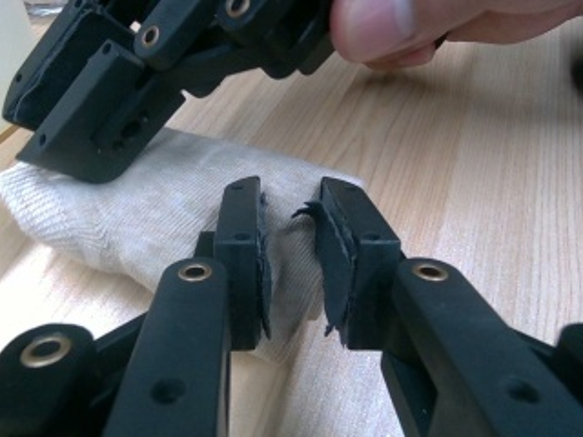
Find which of the small folded off-white cloth at x=150, y=213 and point x=498, y=226 lies farther from the camera. point x=498, y=226
how much farther is point x=514, y=46 compared to point x=57, y=108
I need it in centimetres. No need to be exact. 13
depth of point x=170, y=159
I need it in centimetres. No need to be exact. 10
So how far away from us is point x=319, y=33 in this picture? I need it in centimetres. No need to be exact. 9
In this picture, how far from the camera is point x=95, y=304? I need it in centimetres. No need to be exact. 11
